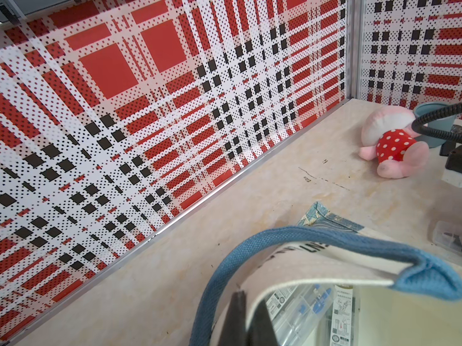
[request] Please report the distance between the lens and the red dotted dress. In cm, please. Roughly is fine. Reply in plain English.
[reply] Depth: 45 centimetres.
[request] What's the actual width across the red dotted dress (cm)? Roughly is fine. Reply in plain English.
[reply] Maybe 6 centimetres.
